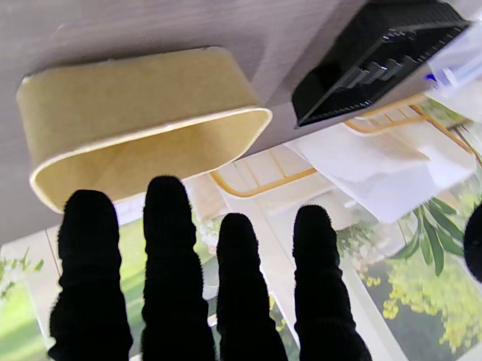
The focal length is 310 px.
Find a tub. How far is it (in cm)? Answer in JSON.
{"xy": [135, 118], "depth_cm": 17.6}
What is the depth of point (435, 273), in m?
0.493
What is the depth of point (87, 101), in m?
0.172
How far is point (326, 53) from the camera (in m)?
0.309
